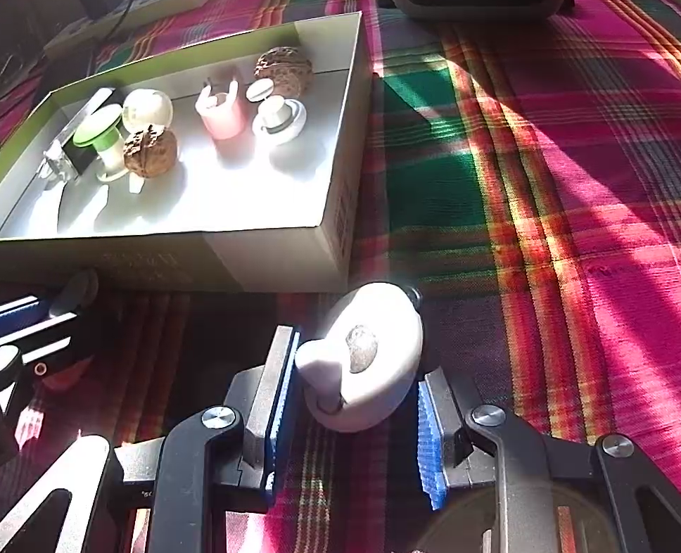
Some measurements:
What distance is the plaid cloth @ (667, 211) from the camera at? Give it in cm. 13 cm
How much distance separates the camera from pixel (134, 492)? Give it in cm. 7 cm
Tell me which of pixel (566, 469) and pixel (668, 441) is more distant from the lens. Pixel (668, 441)
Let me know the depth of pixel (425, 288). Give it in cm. 14 cm
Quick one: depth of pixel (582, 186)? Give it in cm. 15 cm
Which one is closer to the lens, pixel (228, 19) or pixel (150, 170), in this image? Pixel (150, 170)
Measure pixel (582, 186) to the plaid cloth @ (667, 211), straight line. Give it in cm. 4 cm
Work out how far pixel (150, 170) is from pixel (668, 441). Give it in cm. 24 cm
